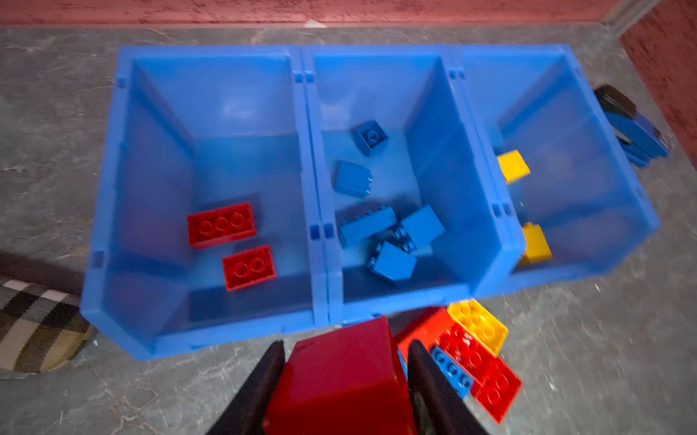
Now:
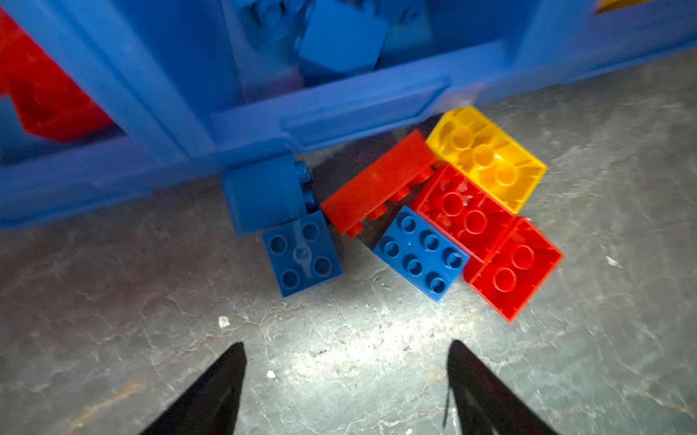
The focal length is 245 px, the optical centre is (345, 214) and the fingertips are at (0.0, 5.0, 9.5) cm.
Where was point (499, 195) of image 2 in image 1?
[485, 343]
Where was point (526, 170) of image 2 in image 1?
[498, 330]
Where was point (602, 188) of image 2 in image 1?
[540, 339]
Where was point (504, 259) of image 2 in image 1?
[492, 383]
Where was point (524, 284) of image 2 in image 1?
[504, 400]
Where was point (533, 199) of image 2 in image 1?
[504, 343]
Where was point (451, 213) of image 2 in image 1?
[461, 352]
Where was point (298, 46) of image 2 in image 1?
[375, 264]
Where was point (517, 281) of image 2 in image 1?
[500, 398]
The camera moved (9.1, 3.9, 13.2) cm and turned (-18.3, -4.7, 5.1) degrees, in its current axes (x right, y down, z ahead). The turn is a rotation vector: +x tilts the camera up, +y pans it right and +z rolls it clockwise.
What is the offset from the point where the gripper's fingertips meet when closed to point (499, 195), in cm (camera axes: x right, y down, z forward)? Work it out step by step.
In image 1: (485, 343)
Lens distortion: small, but non-square pixels can throw off triangulation
Depth by eye ≈ 14.0 cm
Right of the camera = (x − centre x) × depth / focal length = (499 − 345) × 14.0 / 245 = 8.8 cm
Down from the camera = (y − centre y) × depth / focal length = (195 − 214) × 14.0 / 245 = -1.1 cm
Offset = (right, down, depth) − fingertips = (8.8, -1.1, 14.0) − (0.0, 5.0, 9.5) = (8.8, -6.1, 4.5) cm
Between the fingers? no
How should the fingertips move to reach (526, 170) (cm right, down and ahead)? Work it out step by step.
In image 1: (498, 330)
Lens distortion: small, but non-square pixels can throw off triangulation
Depth by eye ≈ 14.0 cm
Right of the camera = (x − centre x) × depth / focal length = (526 − 345) × 14.0 / 245 = 10.3 cm
Down from the camera = (y − centre y) × depth / focal length = (170 − 214) × 14.0 / 245 = -2.5 cm
Offset = (right, down, depth) − fingertips = (10.3, -2.5, 14.0) − (0.0, 5.0, 9.5) = (10.3, -7.5, 4.5) cm
Between the fingers? no
